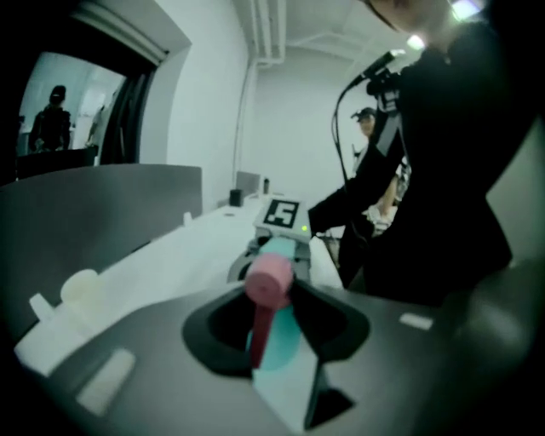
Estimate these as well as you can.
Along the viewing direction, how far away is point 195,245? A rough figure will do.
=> 37 cm
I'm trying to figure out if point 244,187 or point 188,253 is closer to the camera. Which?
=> Point 188,253
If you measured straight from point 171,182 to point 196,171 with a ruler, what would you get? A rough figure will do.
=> 15 cm
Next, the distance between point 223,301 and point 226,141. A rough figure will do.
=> 143 cm
